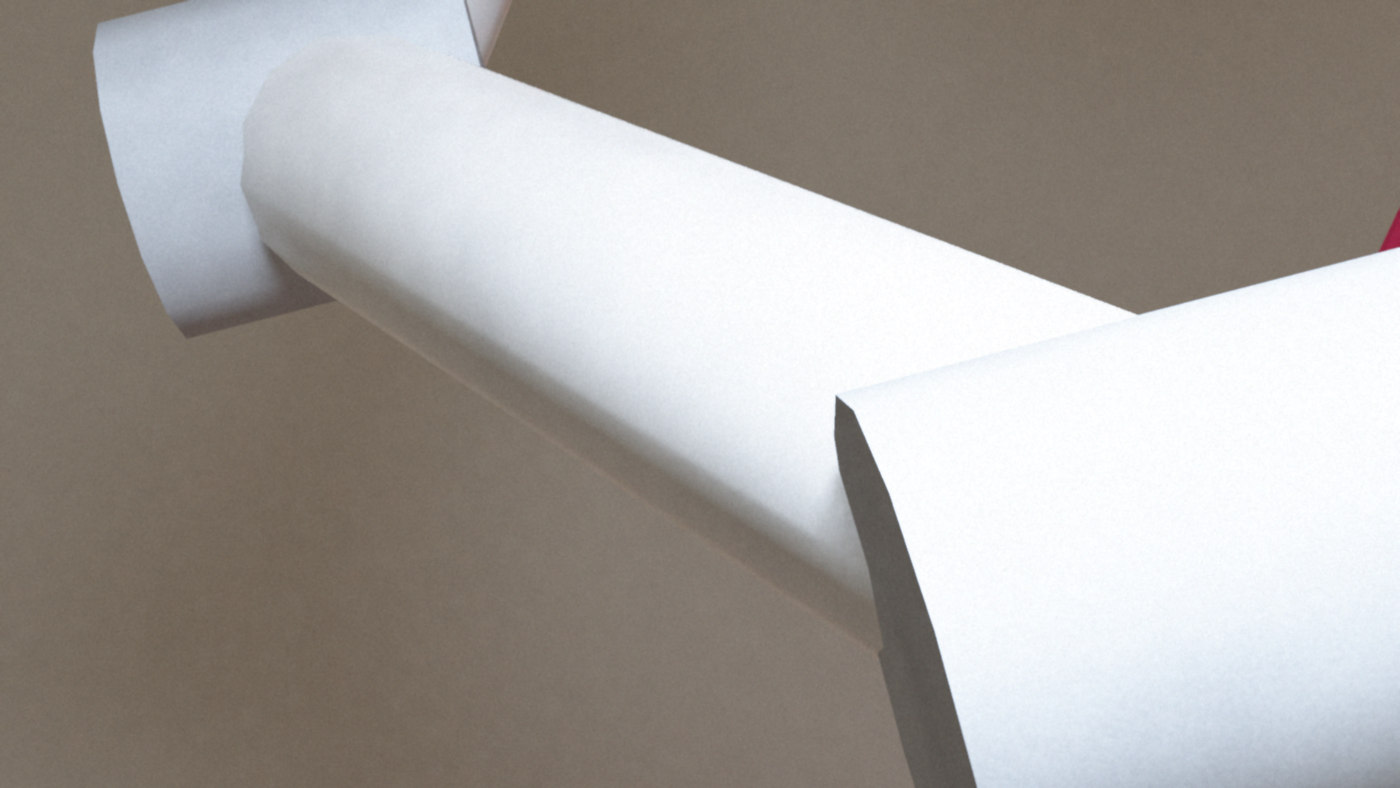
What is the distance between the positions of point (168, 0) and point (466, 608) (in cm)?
64.1

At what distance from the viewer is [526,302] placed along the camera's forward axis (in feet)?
1.339

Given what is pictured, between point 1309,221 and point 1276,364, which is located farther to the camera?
point 1309,221

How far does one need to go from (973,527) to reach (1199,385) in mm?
34

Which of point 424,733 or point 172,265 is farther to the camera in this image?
point 424,733

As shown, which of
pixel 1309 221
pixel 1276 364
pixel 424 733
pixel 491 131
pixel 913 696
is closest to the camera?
pixel 1276 364

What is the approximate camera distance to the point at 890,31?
176.0 centimetres

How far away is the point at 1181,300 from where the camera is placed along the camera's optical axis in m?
1.602

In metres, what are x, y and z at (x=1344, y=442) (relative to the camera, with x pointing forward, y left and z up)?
(0.263, -0.076, -0.006)

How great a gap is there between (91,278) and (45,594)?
270 mm

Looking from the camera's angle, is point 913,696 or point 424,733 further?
point 424,733

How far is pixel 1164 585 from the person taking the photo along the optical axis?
0.257m

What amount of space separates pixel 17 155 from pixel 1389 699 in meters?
1.666

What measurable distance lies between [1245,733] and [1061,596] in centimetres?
2.6

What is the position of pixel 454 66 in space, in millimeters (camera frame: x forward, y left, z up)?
(501, 55, 73)

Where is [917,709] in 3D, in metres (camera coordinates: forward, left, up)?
(0.299, -0.029, -0.042)

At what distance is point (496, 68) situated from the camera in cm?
178.2

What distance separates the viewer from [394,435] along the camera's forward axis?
5.283 feet

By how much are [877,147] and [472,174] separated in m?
1.282

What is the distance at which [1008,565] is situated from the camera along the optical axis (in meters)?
0.259

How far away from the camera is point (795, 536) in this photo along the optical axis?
0.335 meters

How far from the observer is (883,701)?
1.464 m

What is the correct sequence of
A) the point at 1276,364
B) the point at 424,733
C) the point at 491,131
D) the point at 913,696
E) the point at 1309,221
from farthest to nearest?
the point at 1309,221, the point at 424,733, the point at 491,131, the point at 913,696, the point at 1276,364
